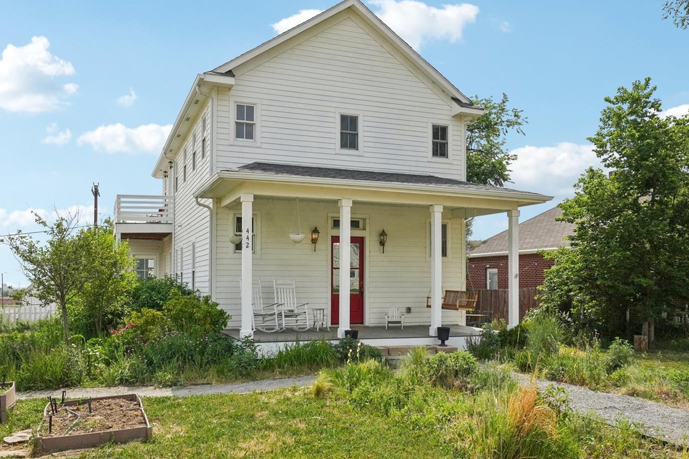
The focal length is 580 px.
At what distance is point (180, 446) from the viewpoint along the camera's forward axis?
18.5ft

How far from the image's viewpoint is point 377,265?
14027 mm

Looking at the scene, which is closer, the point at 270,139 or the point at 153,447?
the point at 153,447

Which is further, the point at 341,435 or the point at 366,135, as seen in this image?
the point at 366,135

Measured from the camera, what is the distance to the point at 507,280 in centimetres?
2359

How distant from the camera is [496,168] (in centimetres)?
2426

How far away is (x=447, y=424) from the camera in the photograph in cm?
600

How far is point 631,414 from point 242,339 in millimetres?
6289

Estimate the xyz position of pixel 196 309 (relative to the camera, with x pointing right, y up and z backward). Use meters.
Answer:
(-2.71, -1.47, -10.80)

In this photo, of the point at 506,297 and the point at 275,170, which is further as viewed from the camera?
the point at 506,297

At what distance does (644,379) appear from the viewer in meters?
8.61

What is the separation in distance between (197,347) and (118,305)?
170 inches

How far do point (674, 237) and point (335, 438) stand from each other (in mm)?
11706

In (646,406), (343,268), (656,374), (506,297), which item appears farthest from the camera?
(506,297)

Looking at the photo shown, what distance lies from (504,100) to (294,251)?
635 inches

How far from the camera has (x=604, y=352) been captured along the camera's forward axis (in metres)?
12.6

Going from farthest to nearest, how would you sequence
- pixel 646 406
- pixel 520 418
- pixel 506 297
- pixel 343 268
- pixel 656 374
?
pixel 506 297
pixel 343 268
pixel 656 374
pixel 646 406
pixel 520 418

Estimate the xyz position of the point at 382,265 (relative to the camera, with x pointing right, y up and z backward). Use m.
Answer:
(0.92, -0.88, -14.07)

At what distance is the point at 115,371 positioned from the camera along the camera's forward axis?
9206mm

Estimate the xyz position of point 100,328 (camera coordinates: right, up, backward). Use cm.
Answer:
(-563, -229, -1367)

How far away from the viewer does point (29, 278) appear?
33.9 ft

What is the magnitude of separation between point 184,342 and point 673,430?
7.29m

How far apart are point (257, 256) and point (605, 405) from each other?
26.3 ft
